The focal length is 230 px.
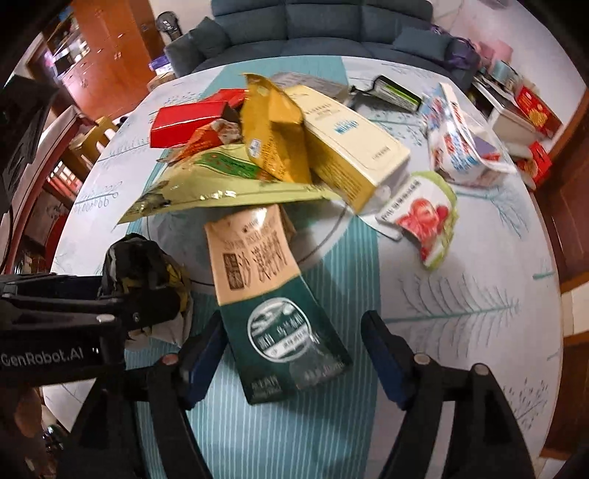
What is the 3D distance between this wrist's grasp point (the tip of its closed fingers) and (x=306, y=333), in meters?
0.03

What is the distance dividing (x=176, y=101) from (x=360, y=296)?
39.2 centimetres

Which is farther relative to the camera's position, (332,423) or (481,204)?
(481,204)

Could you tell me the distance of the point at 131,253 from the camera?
109 mm

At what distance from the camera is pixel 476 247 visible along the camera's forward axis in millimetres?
144

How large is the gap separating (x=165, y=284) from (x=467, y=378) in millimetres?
157

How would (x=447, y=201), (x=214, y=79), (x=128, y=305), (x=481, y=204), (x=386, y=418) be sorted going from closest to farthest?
(x=128, y=305)
(x=386, y=418)
(x=447, y=201)
(x=481, y=204)
(x=214, y=79)

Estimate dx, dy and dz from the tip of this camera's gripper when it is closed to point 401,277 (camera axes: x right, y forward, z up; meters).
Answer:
(0.072, 0.012, 0.020)

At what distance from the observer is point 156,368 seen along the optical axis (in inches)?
2.52

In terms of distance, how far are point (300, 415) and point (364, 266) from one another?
10.6 centimetres

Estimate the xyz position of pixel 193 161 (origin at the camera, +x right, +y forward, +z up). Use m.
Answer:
(-0.076, 0.145, 0.069)

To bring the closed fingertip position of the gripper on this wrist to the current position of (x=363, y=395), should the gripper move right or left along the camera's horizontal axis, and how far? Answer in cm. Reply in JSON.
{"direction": "right", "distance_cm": 4.1}

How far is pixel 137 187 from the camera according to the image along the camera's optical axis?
0.650 feet

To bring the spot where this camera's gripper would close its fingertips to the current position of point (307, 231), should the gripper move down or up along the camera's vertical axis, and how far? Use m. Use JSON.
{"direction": "up", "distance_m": 0.053}

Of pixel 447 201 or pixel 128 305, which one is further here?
pixel 447 201

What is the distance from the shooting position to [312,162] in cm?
15.6

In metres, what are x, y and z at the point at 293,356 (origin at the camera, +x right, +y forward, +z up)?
(-0.001, 0.096, -0.047)

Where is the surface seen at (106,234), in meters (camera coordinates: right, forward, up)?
(-0.204, 0.179, 0.021)

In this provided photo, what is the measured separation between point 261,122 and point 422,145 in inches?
6.68

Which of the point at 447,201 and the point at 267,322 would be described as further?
the point at 447,201

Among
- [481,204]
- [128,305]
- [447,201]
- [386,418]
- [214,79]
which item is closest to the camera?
[128,305]

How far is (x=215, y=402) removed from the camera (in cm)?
11.8

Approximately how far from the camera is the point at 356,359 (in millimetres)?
124

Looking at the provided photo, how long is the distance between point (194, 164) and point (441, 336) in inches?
8.28

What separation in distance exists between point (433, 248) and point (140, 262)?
18.5cm

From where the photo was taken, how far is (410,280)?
0.459ft

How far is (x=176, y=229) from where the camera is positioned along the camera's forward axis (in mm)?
170
